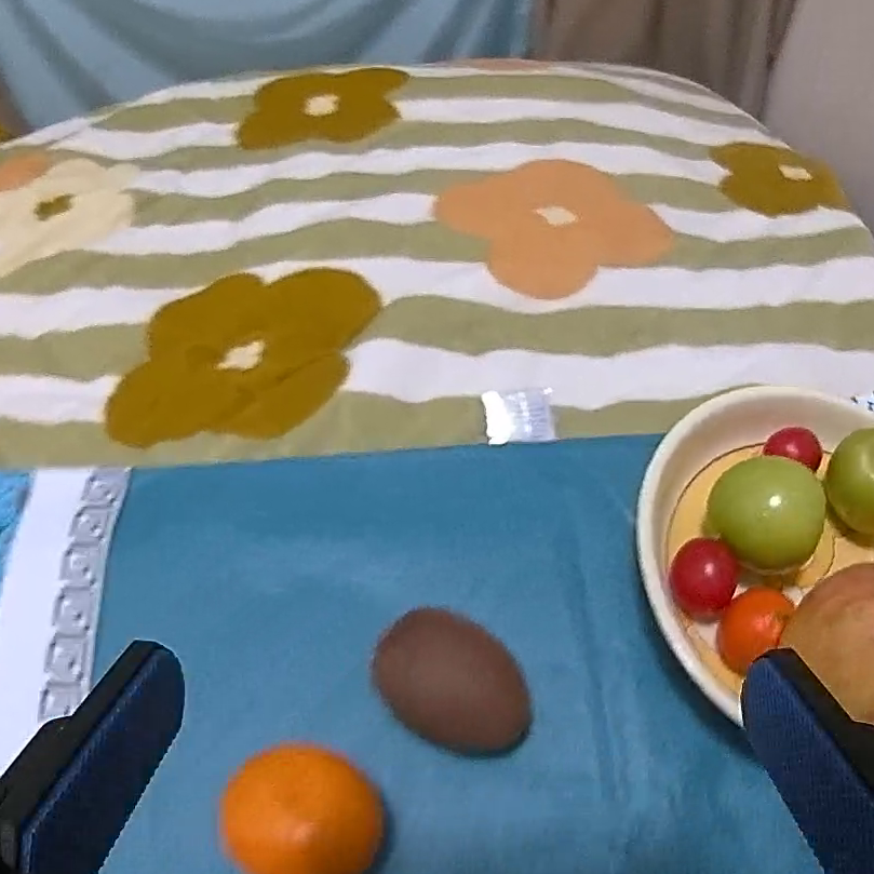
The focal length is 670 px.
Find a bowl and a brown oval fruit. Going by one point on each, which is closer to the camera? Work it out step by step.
Bowl: at (657, 491), depth: about 28.9 cm
Brown oval fruit: at (455, 696), depth: about 23.4 cm
Comparison: 23.4 < 28.9
Closer to the camera: brown oval fruit
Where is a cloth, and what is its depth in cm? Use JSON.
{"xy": [363, 534], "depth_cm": 31.4}
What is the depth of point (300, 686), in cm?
26.6
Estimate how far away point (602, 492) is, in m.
0.330
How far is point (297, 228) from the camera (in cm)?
75.1
